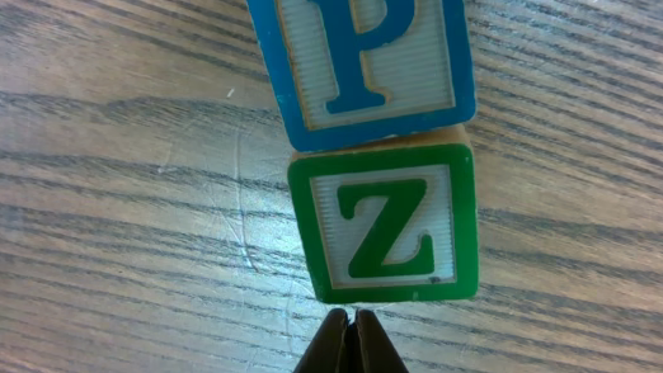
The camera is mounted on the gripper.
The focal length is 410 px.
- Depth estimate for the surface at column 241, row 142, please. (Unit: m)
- 0.101 meters
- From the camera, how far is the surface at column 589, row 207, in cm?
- 9.3 centimeters
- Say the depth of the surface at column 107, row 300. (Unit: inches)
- 5.1 inches
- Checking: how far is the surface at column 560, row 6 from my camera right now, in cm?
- 7.8 centimeters
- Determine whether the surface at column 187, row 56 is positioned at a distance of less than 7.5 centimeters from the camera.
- No
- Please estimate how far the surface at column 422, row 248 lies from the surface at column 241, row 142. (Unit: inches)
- 2.0 inches
